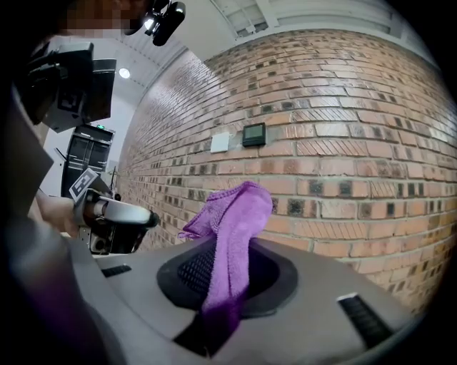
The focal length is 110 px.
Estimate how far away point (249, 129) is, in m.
0.391
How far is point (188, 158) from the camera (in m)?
0.578
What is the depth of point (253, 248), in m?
0.074
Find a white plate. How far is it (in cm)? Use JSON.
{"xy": [220, 143], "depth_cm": 46.3}
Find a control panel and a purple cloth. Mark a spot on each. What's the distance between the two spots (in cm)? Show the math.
Control panel: pixel (254, 132), depth ≈ 37.8 cm
Purple cloth: pixel (236, 214), depth ≈ 9.5 cm
Offset in the image plane ≈ 22.6 cm
Depth offset = 37.8 - 9.5 = 28.3 cm
Distance = √(offset in the image plane² + depth offset²) = √(22.6² + 28.3²) = 36.2 cm
